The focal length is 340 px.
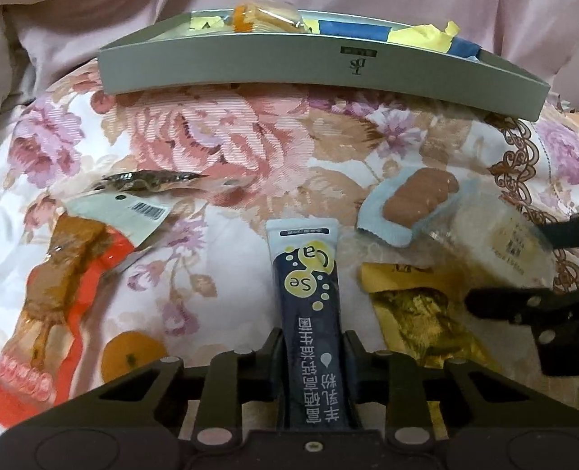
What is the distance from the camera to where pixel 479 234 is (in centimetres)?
16.2

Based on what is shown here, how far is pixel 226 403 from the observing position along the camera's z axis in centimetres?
7.0

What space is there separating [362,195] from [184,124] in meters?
0.148

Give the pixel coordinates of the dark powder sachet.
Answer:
[308, 308]

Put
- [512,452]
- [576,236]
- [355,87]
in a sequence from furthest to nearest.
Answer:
[355,87] → [576,236] → [512,452]

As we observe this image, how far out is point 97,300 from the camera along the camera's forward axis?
170 mm

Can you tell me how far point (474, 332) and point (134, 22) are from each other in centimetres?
51.6

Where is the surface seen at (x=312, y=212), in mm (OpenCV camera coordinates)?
(15, -15, 224)

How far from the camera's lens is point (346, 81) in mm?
210

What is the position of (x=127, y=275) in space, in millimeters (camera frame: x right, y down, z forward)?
(-98, 23, 186)

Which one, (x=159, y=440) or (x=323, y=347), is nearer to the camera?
(x=159, y=440)

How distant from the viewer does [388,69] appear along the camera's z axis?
0.200 meters

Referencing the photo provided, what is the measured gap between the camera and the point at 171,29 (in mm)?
324

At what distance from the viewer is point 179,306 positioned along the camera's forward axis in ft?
0.574

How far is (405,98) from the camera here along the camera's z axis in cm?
23.3

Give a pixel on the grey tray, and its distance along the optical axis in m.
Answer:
[310,69], 0.204 m

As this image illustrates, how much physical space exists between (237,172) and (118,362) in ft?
0.529

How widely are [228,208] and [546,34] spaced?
67.8cm

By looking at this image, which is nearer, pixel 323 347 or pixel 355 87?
pixel 323 347
